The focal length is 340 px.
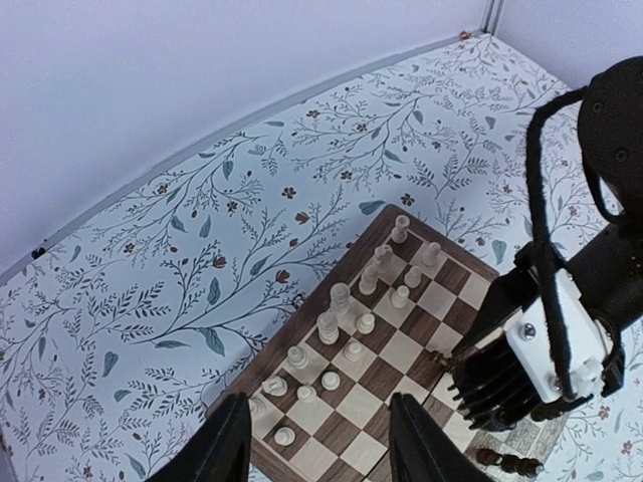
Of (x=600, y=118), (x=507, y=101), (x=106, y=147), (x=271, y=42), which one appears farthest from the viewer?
(x=507, y=101)

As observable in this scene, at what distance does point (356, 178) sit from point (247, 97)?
21.6cm

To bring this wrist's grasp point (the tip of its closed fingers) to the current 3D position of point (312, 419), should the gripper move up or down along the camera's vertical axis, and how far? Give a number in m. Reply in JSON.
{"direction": "down", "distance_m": 0.104}

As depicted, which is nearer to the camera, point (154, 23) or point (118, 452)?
point (118, 452)

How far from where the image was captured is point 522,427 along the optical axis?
24.3 cm

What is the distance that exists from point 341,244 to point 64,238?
0.39 m

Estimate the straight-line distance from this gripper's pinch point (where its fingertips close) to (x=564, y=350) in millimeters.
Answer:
96

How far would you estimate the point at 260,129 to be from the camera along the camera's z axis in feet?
1.54

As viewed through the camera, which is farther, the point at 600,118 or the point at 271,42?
the point at 271,42

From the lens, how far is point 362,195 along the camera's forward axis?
404mm

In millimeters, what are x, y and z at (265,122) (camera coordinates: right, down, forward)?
(-77, -166, 476)

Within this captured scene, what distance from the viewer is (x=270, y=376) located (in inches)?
11.18

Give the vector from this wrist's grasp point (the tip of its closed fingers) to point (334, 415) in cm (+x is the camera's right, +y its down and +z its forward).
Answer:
(1.3, 10.0, 17.1)

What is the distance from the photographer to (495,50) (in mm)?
574

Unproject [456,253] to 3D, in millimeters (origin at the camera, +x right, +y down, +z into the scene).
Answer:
(141, 18, 332)

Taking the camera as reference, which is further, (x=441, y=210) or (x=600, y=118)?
(x=441, y=210)

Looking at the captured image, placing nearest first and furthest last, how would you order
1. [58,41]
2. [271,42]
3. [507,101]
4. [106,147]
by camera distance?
[58,41], [106,147], [271,42], [507,101]

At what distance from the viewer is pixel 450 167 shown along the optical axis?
42.0cm

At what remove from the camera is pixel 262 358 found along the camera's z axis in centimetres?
29.3

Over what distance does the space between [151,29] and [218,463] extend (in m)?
0.42

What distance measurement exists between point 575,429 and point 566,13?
73.0cm

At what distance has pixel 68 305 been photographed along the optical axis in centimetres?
34.7

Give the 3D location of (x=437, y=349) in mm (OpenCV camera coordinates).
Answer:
(108, 103, 287)

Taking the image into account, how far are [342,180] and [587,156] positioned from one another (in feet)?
1.06

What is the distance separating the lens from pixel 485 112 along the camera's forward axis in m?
0.47

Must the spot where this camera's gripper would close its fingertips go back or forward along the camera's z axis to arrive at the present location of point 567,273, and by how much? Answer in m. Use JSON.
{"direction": "forward", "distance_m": 0.063}

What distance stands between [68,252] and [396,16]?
0.64 meters
